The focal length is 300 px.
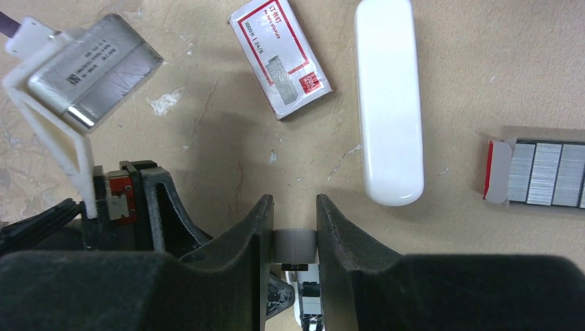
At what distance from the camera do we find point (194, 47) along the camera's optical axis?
20.0cm

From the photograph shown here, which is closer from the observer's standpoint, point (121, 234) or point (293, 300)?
point (121, 234)

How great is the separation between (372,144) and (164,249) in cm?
10.7

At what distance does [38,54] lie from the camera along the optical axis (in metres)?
0.10

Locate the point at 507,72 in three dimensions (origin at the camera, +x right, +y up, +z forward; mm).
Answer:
(119, 56, 168)

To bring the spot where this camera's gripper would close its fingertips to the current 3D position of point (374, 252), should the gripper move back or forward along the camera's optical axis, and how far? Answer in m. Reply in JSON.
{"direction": "back", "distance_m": 0.072}

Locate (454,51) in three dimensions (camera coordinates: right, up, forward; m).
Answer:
(0.090, 0.069, 0.172)

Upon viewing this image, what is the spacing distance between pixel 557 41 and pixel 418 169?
4.44 inches

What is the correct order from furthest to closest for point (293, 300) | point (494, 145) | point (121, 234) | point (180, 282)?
1. point (293, 300)
2. point (494, 145)
3. point (121, 234)
4. point (180, 282)

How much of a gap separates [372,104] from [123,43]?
0.351 ft

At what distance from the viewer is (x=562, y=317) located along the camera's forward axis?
30 millimetres

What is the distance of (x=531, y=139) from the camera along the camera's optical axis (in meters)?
0.17

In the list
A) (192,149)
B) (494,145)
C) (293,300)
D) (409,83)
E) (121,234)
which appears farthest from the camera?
(192,149)

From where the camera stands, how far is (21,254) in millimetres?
35

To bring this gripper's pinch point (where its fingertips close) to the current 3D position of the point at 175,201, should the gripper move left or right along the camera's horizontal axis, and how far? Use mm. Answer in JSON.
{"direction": "left", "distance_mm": 52}

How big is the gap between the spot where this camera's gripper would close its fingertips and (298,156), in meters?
0.05

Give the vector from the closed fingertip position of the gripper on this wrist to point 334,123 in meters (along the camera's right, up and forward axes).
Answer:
(0.024, 0.045, 0.041)

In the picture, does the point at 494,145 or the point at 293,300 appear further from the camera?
the point at 293,300

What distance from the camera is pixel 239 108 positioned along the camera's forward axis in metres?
0.20

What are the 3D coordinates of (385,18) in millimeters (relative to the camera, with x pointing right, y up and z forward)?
(41, 72, 141)

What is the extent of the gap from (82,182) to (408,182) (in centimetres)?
13.5

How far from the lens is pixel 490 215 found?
0.18 metres

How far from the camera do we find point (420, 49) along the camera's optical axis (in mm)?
175

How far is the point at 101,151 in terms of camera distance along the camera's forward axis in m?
0.23

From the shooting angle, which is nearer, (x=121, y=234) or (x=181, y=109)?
(x=121, y=234)

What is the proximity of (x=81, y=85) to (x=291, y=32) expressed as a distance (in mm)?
110

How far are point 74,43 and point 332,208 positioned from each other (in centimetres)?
11.2
